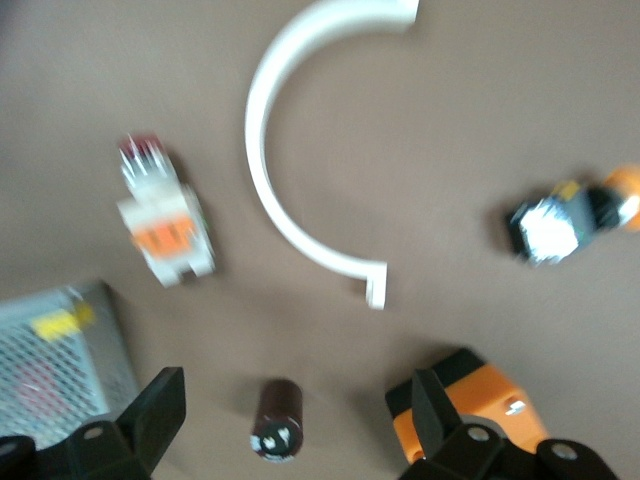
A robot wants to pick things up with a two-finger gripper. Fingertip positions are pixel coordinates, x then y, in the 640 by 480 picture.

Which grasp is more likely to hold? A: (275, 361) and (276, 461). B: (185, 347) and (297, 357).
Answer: A

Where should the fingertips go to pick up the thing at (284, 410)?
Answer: [[239, 408], [319, 416]]

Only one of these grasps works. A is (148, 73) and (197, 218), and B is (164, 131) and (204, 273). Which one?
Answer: B

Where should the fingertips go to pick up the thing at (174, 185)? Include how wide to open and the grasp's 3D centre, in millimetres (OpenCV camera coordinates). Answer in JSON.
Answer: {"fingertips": [[122, 231], [224, 205]], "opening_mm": 65, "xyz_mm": [-93, -16, 239]}

